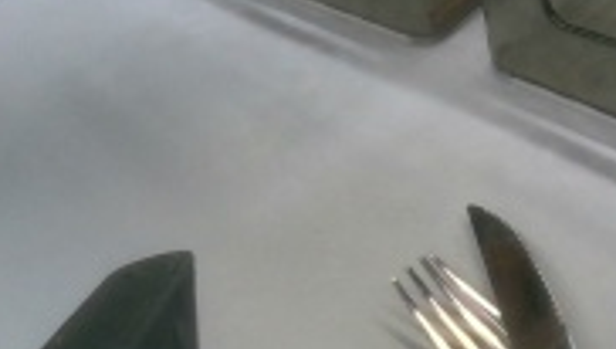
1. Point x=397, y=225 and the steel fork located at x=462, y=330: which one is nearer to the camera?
The steel fork located at x=462, y=330
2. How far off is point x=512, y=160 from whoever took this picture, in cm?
24.6cm
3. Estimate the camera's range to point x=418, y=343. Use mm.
204mm
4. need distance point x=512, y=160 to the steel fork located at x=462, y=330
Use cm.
7.0cm
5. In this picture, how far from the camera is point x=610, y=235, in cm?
21.1cm
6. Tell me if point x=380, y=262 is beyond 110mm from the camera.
Yes
